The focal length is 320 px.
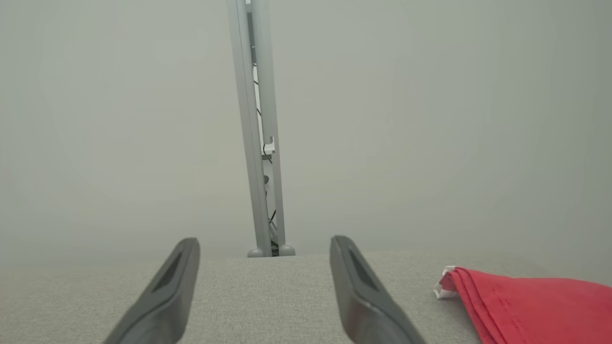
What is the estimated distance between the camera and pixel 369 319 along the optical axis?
0.077 m

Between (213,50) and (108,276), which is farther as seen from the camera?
(213,50)

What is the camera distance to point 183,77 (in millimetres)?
664

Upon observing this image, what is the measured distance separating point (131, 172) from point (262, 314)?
0.524 metres

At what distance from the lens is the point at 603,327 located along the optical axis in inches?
10.71

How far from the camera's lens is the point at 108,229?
703mm

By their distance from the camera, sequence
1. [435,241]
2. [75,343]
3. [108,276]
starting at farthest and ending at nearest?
1. [435,241]
2. [108,276]
3. [75,343]

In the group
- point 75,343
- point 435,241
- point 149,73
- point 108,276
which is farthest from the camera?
point 435,241

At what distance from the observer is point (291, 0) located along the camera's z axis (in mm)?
663

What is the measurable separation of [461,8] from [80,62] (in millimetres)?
748

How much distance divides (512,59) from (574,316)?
22.25 inches

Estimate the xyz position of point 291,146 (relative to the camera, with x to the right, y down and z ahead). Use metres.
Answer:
(-0.033, -0.055, 0.720)

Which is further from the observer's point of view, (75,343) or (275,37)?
(275,37)

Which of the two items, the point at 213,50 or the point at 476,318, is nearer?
the point at 476,318

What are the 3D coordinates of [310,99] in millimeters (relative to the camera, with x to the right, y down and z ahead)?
(5, -147, 703)

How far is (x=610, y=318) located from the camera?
28.4cm

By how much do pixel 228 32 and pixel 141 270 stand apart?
1.572 feet

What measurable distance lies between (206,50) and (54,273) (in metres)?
0.493

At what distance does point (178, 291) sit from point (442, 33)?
2.412 ft

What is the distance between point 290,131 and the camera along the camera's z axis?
2.340ft

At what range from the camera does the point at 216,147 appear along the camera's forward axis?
698 millimetres

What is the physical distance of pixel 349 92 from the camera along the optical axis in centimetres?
70.3

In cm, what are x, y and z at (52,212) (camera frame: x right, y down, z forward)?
(-59.6, 8.9, 68.2)
